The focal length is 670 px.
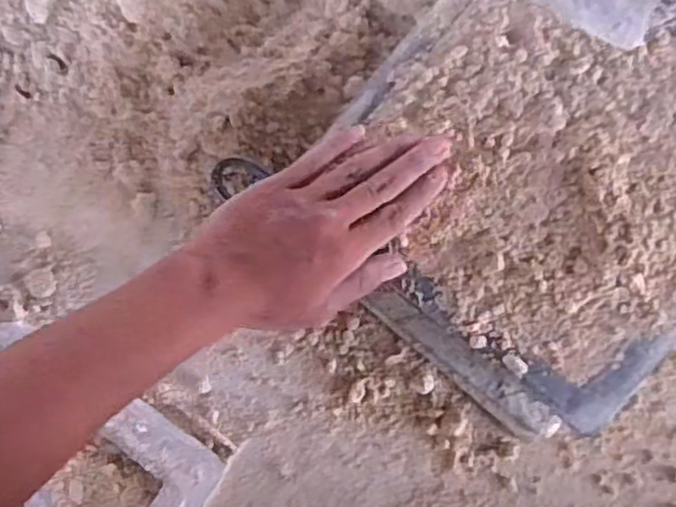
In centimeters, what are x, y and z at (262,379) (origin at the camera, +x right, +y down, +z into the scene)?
(-6.3, 10.3, 52.9)

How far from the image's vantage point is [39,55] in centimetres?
57.4

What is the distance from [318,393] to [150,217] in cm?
20.5

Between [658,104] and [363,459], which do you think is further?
[363,459]

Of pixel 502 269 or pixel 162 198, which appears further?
pixel 162 198

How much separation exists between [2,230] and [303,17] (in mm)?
315

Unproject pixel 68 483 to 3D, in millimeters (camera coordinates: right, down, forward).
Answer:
(-188, 160, 429)

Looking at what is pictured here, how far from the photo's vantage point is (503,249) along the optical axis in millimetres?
422

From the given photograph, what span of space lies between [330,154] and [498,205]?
0.352 feet

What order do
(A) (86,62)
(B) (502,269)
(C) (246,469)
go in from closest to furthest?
(B) (502,269) < (C) (246,469) < (A) (86,62)

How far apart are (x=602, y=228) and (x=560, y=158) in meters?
0.05

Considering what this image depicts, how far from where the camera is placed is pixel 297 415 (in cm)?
52.4

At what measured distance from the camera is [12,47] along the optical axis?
57.8 cm

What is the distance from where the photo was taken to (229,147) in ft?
1.75

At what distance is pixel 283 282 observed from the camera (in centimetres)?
37.8

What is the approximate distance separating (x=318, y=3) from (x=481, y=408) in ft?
1.16

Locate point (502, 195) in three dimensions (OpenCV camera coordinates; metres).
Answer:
(0.096, -0.033, 0.433)

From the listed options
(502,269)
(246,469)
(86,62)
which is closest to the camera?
(502,269)

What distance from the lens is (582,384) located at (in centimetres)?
41.3

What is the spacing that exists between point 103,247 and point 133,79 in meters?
0.14

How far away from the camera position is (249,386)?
20.76 inches

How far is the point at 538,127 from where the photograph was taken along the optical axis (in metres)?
0.44
